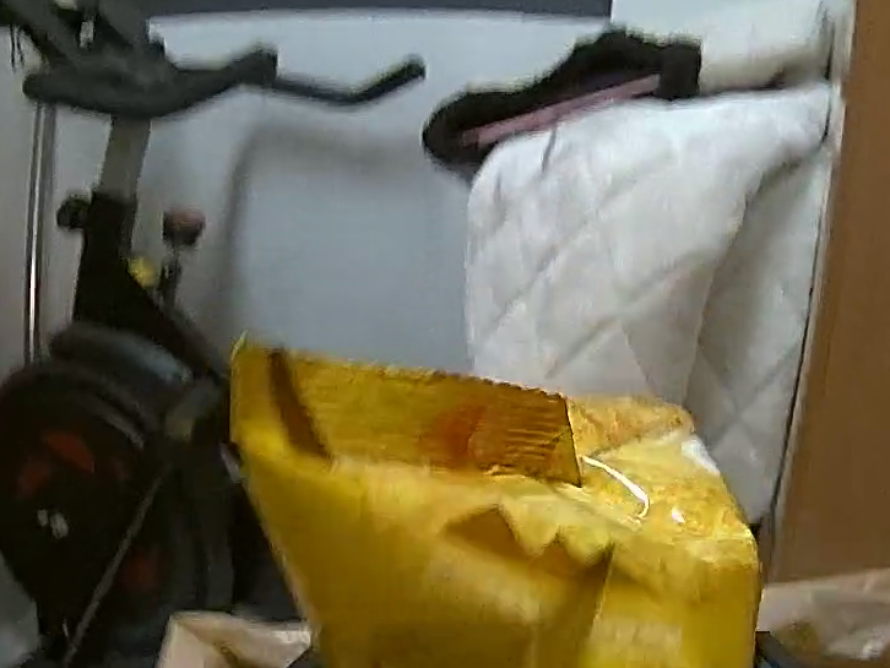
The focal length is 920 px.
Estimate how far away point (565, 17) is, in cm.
111.5
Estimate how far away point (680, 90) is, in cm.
76.9
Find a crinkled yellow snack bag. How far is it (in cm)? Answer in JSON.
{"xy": [515, 582], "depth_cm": 10.5}
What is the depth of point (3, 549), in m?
1.233
